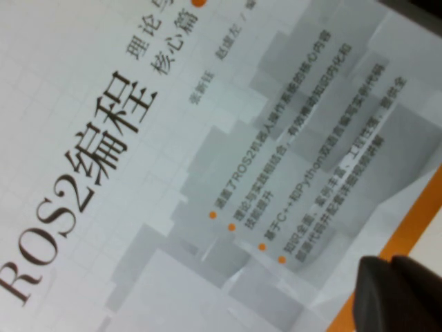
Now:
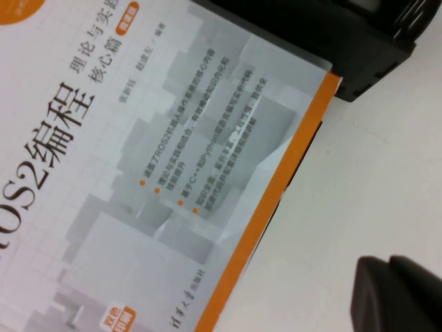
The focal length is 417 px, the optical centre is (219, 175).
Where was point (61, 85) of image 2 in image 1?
[115, 75]
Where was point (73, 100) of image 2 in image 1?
[129, 97]
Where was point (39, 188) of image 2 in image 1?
[81, 211]
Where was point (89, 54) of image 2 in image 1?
[153, 33]
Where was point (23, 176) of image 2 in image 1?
[62, 193]
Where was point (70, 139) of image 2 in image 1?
[123, 149]
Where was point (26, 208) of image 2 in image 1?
[64, 235]
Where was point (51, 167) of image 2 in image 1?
[97, 184]
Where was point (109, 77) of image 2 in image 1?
[178, 67]
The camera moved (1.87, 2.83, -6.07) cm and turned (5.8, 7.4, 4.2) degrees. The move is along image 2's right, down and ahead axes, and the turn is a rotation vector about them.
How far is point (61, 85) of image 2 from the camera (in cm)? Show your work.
In image 1: (115, 75)
Lens distortion: small
Without the rotation = (115, 75) rotated by (-5.8, -7.4, -4.2) degrees = (52, 125)
Disparity in y = 125 - 85 = 40 px
Pixels from centre = 125 - 175 = -50 px
Depth = (focal length * move down - pixels from centre * move ahead) / disparity = (417 * 2.83 - (-50) * (-6.07)) / 40 = (1180.11 - 303.5) / 40 = 876.61 / 40 = 21.9 cm
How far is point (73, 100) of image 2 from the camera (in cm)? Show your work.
In image 1: (129, 97)
Lens distortion: small
Without the rotation = (129, 97) rotated by (-5.8, -7.4, -4.2) degrees = (68, 147)
Disparity in y = 147 - 100 = 47 px
Pixels from centre = 147 - 175 = -28 px
Depth = (focal length * move down - pixels from centre * move ahead) / disparity = (417 * 2.83 - (-28) * (-6.07)) / 47 = (1180.11 - 169.96) / 47 = 1010.15 / 47 = 21.5 cm
